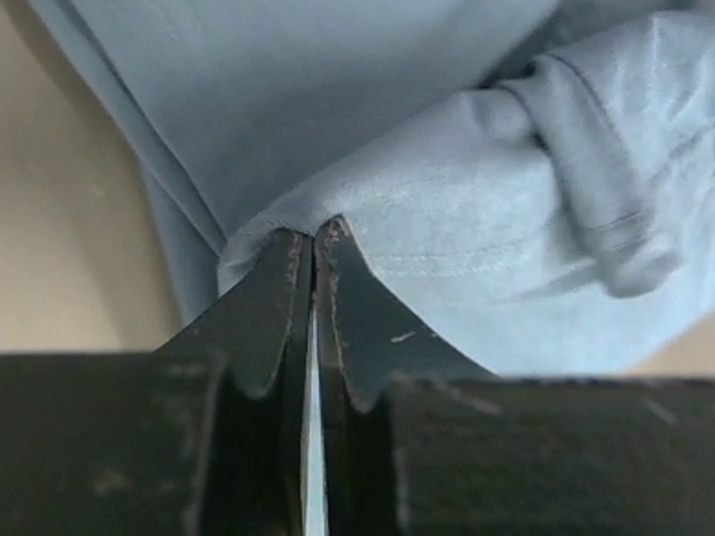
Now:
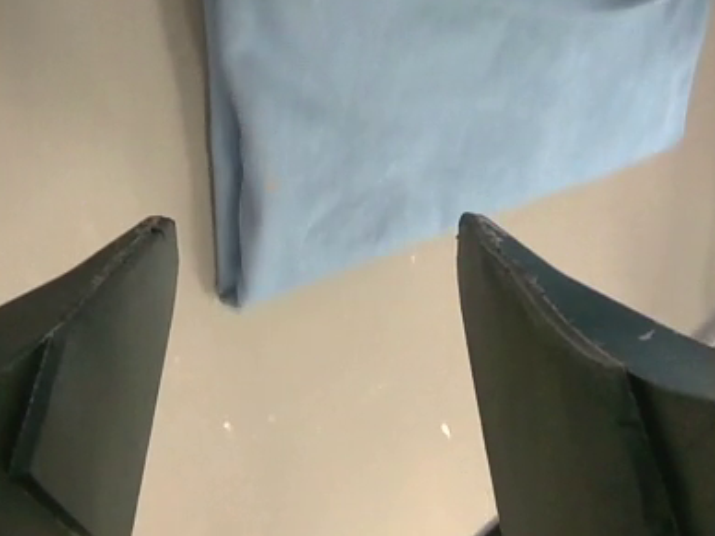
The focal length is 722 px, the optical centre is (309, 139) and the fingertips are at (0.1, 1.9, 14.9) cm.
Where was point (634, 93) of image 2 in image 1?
[667, 292]
